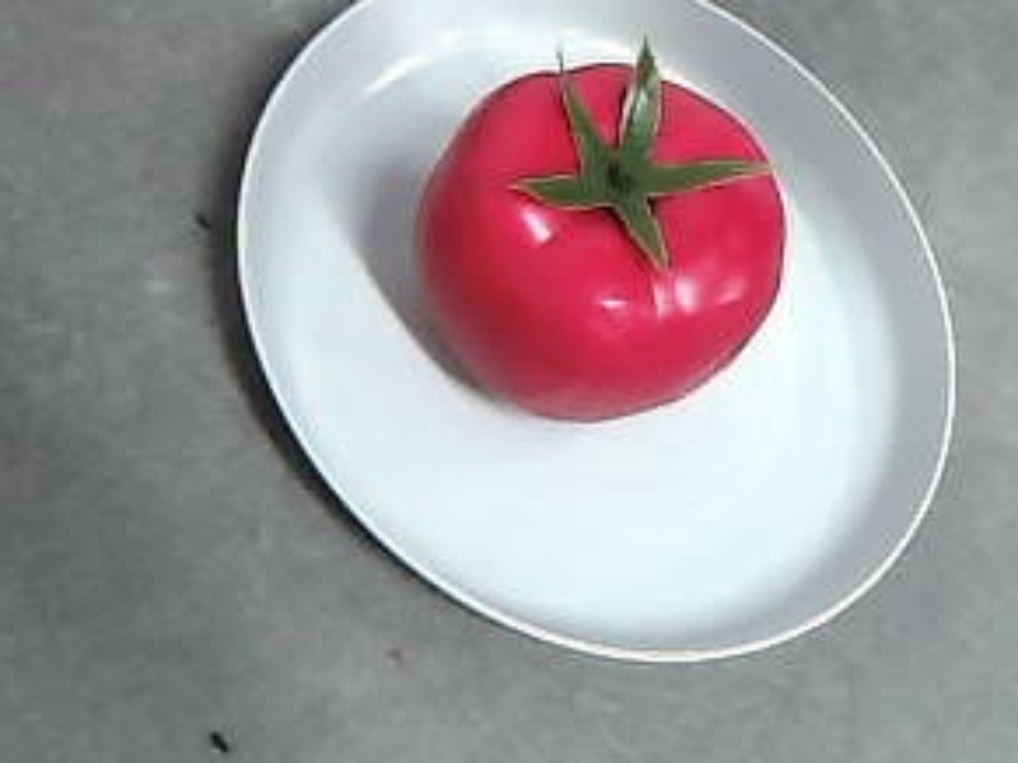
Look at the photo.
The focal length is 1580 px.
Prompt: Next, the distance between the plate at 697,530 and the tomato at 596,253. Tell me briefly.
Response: About 3.2 inches, straight-line.

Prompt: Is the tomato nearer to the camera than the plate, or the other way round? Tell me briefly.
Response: The tomato sits closer.

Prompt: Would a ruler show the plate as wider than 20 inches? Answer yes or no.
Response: No

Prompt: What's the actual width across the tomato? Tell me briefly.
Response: 3.2 inches, roughly.

